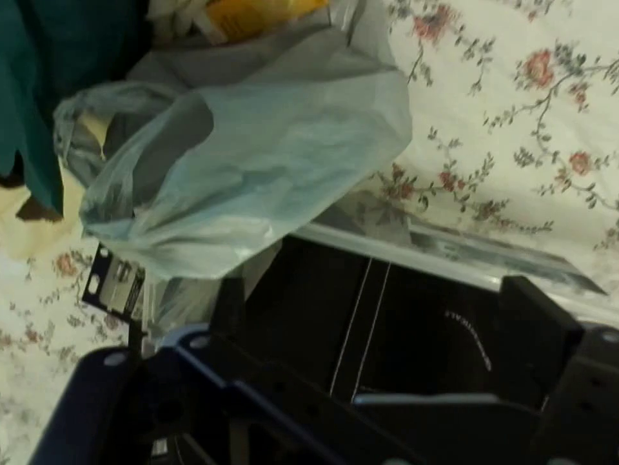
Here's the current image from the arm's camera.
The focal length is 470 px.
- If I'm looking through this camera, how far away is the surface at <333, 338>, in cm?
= 46.4
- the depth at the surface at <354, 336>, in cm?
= 46.6
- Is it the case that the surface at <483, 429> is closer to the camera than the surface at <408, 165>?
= Yes.
